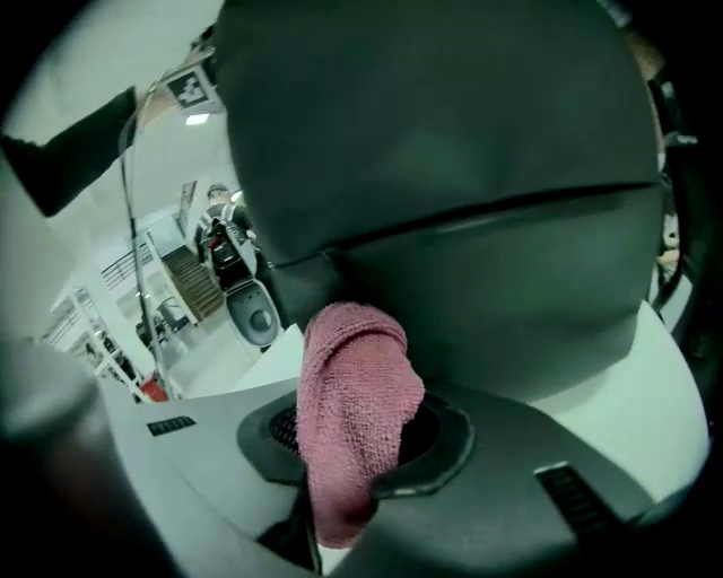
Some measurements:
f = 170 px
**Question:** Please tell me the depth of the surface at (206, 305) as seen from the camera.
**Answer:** 3.63 m

